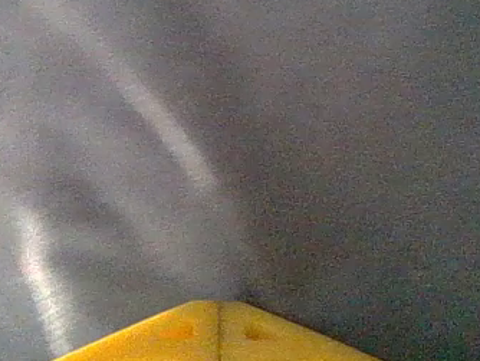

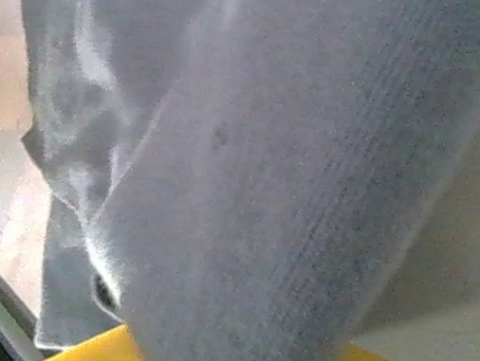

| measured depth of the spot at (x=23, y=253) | 29.3 cm. |
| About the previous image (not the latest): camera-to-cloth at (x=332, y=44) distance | 8.9 cm. |
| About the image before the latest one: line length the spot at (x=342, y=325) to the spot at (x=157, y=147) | 5.0 cm. |
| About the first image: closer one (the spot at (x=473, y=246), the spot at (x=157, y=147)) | The spot at (x=473, y=246). |
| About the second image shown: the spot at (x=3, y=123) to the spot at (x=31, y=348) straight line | 11.9 cm. |
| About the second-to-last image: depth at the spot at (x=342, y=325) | 10.2 cm. |
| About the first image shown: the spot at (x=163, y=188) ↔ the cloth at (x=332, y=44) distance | 4.8 cm. |
